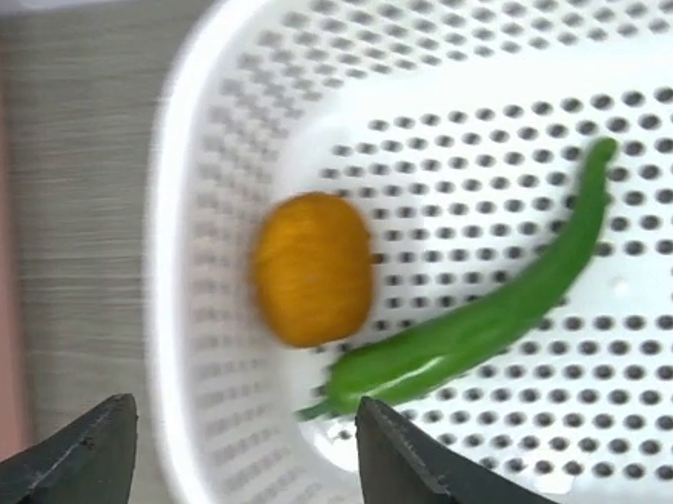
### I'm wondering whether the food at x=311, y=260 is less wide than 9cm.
yes

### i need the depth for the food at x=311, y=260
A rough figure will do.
26cm

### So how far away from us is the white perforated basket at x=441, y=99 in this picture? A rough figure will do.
28cm

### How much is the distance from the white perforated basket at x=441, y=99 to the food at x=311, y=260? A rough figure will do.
11cm

